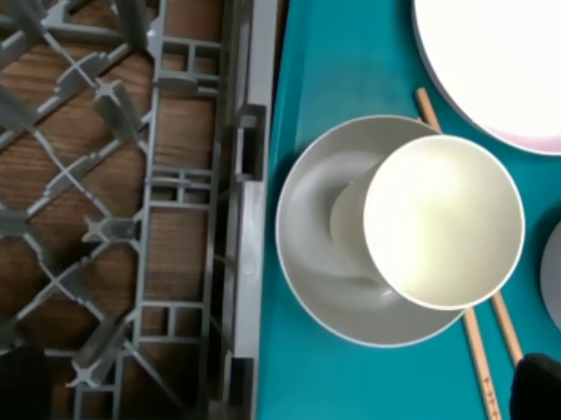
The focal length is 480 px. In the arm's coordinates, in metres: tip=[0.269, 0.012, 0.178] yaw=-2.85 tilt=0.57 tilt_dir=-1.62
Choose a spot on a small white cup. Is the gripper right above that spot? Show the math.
Small white cup: pixel (428, 223)
Spot straight below the gripper: (233, 310)
Gap right in the image ≈ 0.090 m
Gap up in the image ≈ 0.033 m
Image right, in the arm's axes = (cos(yaw), sin(yaw)) = (cos(-2.85), sin(-2.85)) = (-0.958, -0.287)
Image up, in the arm's axes = (-sin(yaw), cos(yaw)) = (0.287, -0.958)
Move = gap right × image right + gap up × image up = 0.090 × (-0.958, -0.287) + 0.033 × (0.287, -0.958) = (-0.077, -0.057) m
New position = tip + move = (0.269, 0.012) + (-0.077, -0.057) = (0.192, -0.045) m
Distance to move = √((-0.077)² + (-0.057)²) = 0.096 m
Lined up (within 0.02 m)? 0.096 ≥ 0.02, so no
